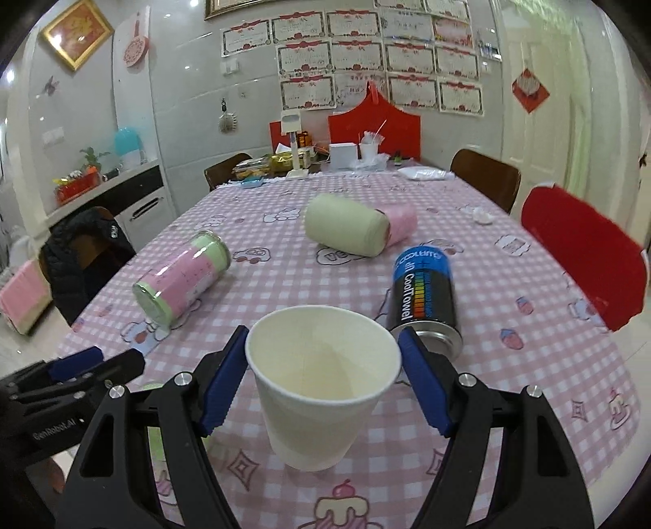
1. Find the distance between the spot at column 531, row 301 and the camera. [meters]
0.235 m
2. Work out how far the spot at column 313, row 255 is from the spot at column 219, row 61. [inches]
52.3 in
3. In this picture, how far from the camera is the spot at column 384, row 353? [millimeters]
106 mm
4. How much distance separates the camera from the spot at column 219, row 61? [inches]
36.3 in
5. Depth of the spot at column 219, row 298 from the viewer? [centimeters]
30.1 cm
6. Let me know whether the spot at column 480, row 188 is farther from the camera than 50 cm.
yes
